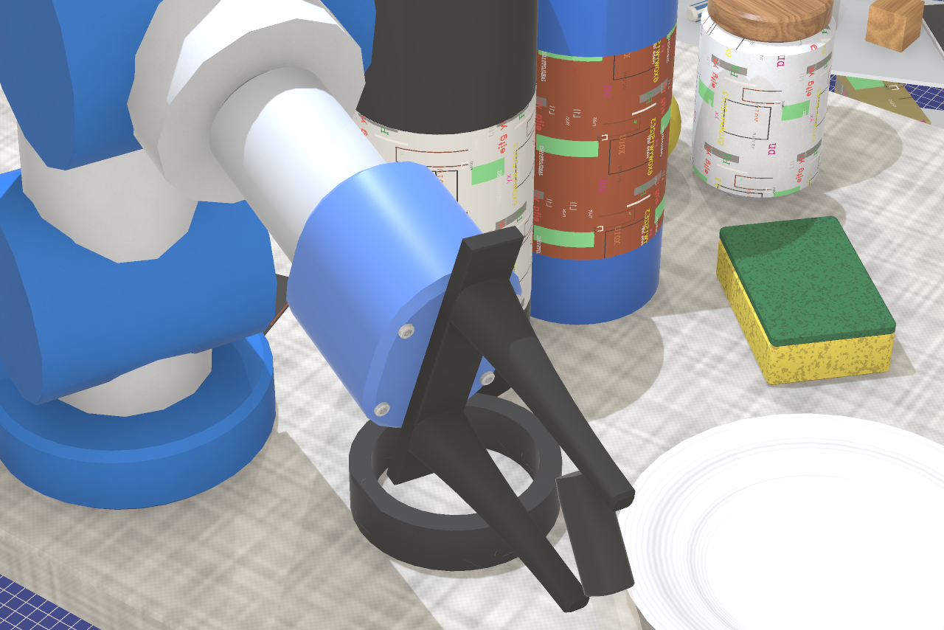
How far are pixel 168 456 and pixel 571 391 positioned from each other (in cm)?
20.5

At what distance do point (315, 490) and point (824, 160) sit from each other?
1.276ft

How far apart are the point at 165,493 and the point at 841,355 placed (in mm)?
331

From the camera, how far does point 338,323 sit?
2.192 feet

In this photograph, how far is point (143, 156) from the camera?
0.90 meters

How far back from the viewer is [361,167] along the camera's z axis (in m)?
0.69

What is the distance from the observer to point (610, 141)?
104.5 cm

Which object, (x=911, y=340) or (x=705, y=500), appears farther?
(x=911, y=340)

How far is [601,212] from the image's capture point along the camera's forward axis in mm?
1068

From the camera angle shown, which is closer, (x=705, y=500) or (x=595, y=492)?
(x=595, y=492)

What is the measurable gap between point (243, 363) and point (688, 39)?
1.72 m

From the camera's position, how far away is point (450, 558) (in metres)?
0.96

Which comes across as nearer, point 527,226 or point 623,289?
point 527,226

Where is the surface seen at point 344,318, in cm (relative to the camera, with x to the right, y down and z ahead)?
(-3.8, 0.1, 66.4)

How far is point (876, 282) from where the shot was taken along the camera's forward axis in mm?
1138

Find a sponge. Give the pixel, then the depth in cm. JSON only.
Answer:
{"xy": [804, 300], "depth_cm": 107.4}

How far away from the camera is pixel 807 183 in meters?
1.20

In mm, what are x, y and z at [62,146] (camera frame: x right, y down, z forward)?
(-139, -57, 743)
